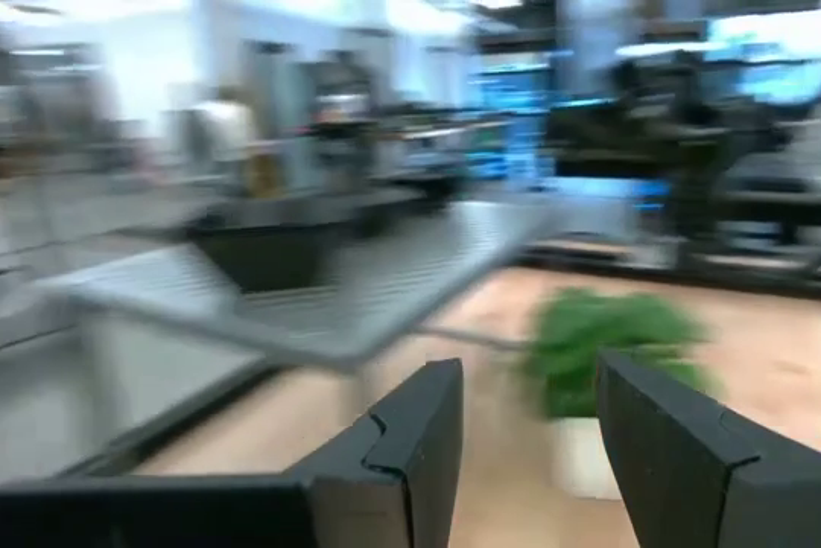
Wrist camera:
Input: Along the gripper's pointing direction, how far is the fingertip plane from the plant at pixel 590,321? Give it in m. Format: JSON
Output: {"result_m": 0.159}
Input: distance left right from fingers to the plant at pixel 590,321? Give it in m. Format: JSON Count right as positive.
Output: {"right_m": 0.053}
